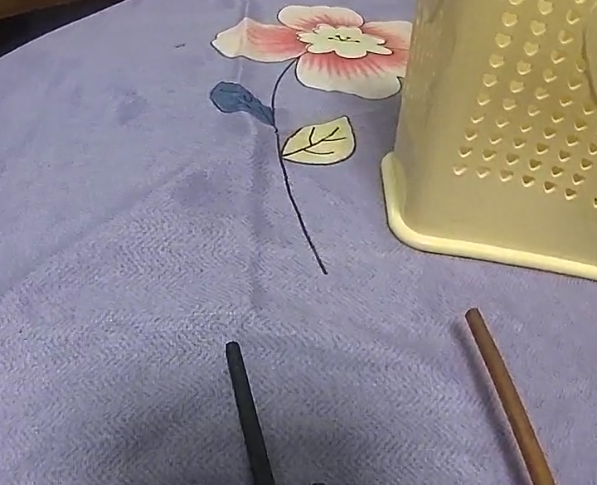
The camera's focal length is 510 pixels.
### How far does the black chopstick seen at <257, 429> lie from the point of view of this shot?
13.0 centimeters.

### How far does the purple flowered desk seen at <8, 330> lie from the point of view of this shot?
14.8 centimeters.

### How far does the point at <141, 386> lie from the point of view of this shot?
13.7 centimeters.

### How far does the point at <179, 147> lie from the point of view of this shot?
22.4 centimeters.

